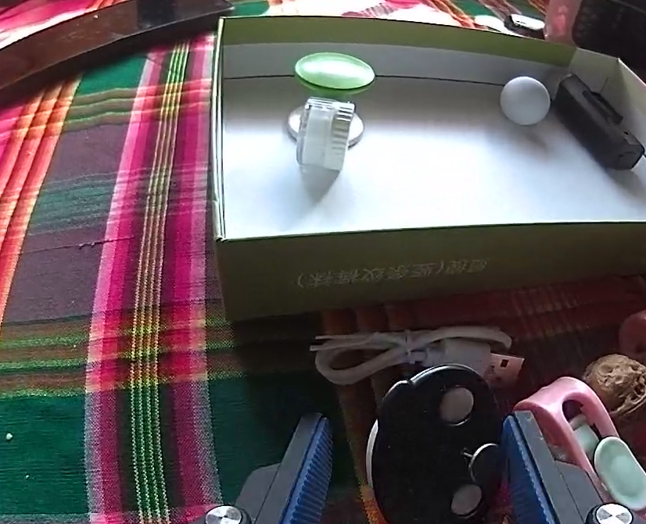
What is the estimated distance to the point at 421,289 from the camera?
14.8cm

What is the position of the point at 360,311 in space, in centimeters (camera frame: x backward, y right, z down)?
(-15.1, 1.2, 1.6)

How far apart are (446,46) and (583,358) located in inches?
6.88

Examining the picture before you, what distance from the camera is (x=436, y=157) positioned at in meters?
0.204

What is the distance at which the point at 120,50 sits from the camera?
24.3 centimetres

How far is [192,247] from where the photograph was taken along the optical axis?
163mm

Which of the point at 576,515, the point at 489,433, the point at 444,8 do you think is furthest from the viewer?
the point at 444,8

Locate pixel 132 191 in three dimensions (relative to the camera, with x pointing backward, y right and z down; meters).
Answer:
(-0.179, -0.076, -0.028)

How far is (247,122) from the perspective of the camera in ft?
0.678

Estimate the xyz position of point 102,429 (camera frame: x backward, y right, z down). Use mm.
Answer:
(-121, -64, 45)

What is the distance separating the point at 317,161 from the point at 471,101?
0.365 ft

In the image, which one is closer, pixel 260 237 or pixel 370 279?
pixel 260 237

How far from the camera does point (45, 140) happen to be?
0.198 m

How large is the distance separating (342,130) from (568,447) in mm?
128

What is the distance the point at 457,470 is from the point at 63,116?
9.02 inches

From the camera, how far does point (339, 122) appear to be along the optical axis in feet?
0.559

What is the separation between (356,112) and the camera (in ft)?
0.721

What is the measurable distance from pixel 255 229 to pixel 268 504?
102mm

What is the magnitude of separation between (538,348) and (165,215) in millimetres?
140

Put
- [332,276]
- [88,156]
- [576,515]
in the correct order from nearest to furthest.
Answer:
[576,515] < [332,276] < [88,156]

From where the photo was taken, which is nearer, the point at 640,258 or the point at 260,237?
the point at 260,237

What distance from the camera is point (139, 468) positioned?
0.379 ft

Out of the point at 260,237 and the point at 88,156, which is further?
the point at 88,156
